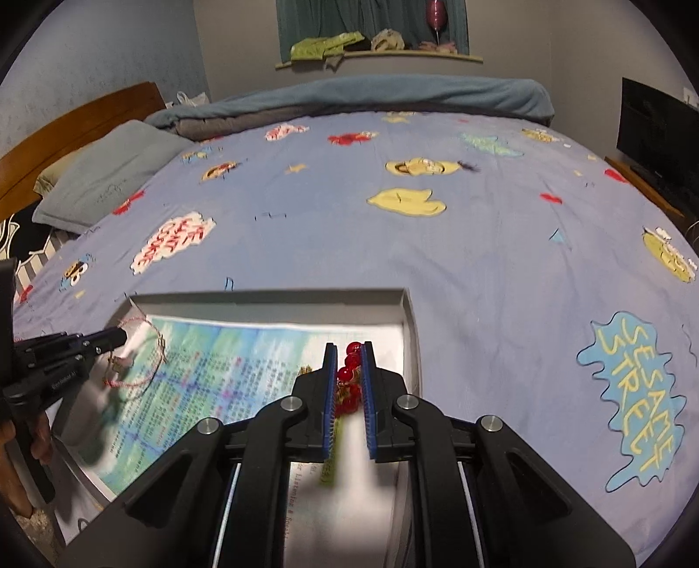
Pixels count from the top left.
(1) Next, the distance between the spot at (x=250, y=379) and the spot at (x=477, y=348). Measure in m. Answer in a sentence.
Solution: Going straight from the spot at (x=250, y=379) to the spot at (x=477, y=348) covers 0.158 m.
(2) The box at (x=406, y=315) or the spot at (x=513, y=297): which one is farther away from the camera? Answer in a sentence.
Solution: When the box at (x=406, y=315) and the spot at (x=513, y=297) are compared by camera distance, the farther is the spot at (x=513, y=297).
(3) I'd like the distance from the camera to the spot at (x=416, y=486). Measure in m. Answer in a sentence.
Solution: From where the picture was taken, the spot at (x=416, y=486) is about 0.046 m away.
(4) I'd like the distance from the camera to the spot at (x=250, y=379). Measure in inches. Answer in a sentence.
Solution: The camera is separated from the spot at (x=250, y=379) by 6.8 in.
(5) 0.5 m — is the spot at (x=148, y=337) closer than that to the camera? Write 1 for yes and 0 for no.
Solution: 1
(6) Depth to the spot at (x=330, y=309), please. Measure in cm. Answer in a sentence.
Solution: The depth of the spot at (x=330, y=309) is 18.7 cm.
